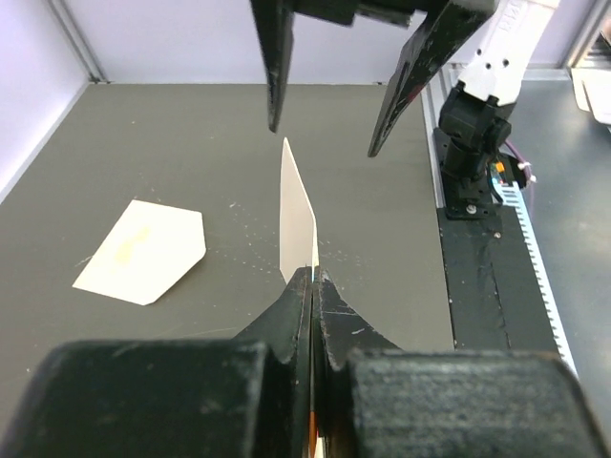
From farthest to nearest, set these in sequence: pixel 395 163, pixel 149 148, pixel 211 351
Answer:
pixel 149 148 → pixel 395 163 → pixel 211 351

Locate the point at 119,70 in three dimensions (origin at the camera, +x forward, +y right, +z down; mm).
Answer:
(858, -443, -371)

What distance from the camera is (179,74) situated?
853 millimetres

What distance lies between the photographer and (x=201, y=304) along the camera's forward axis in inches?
19.12

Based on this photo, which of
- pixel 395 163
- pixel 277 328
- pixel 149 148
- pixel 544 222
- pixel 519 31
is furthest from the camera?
pixel 149 148

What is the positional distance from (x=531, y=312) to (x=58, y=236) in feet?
2.204

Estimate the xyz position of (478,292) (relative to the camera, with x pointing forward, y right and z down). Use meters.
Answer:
(0.473, 0.215, 0.080)

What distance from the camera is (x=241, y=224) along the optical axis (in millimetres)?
560

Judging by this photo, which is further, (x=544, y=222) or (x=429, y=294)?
(x=544, y=222)

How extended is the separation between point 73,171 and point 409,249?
582 mm

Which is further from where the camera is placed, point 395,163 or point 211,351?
point 395,163

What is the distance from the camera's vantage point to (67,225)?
576 mm

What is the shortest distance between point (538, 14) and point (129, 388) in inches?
19.95

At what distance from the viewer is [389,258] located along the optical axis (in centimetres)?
51.3

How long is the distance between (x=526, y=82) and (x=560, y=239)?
0.380 m

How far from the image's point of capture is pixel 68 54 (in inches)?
31.00

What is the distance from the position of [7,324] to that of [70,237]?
0.142 m

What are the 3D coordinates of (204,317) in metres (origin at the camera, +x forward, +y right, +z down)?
(0.475, -0.135, 0.112)

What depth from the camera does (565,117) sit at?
65.9cm

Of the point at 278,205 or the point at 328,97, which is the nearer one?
the point at 278,205

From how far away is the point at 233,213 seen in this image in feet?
1.883

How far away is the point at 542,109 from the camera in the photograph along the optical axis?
678 millimetres

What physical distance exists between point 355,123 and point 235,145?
8.77 inches
